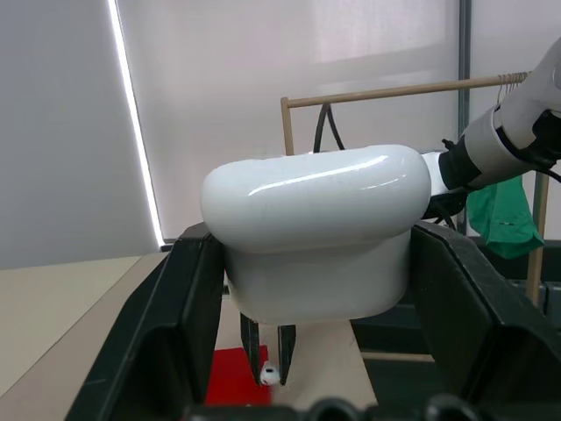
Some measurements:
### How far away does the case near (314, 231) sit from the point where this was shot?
7.7 cm

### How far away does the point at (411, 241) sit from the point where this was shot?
9.2 cm

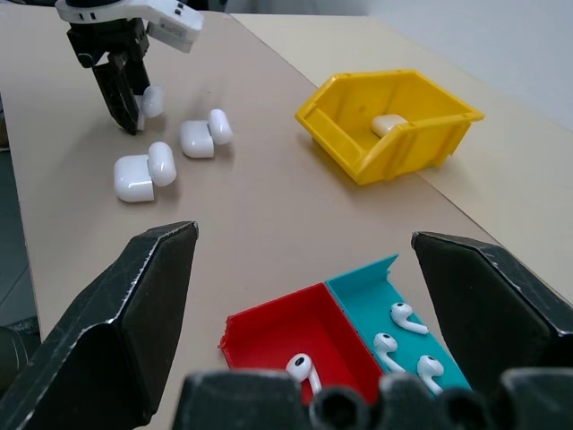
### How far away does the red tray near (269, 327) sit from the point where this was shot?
23.6 cm

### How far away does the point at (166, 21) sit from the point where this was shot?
31.0 cm

